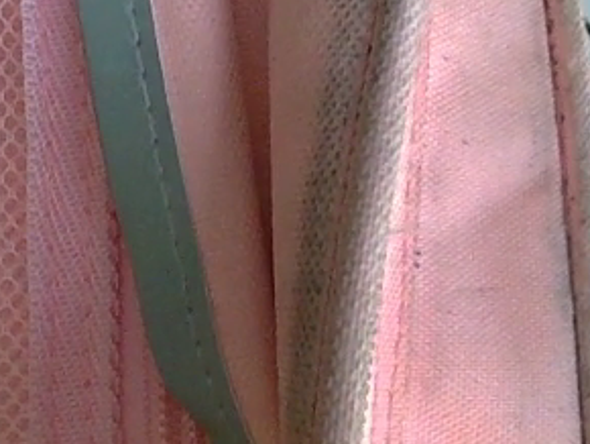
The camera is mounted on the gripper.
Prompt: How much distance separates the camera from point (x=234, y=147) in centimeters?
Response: About 9.4 cm.

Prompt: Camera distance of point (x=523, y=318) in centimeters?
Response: About 10.5 cm.

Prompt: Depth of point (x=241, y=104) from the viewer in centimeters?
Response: About 9.5 cm.

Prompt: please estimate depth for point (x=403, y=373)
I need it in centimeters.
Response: About 10.1 cm.

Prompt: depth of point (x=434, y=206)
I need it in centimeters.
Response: About 10.9 cm.

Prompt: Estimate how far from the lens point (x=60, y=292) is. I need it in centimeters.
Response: About 10.2 cm.

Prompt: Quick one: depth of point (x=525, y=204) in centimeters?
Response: About 11.0 cm.

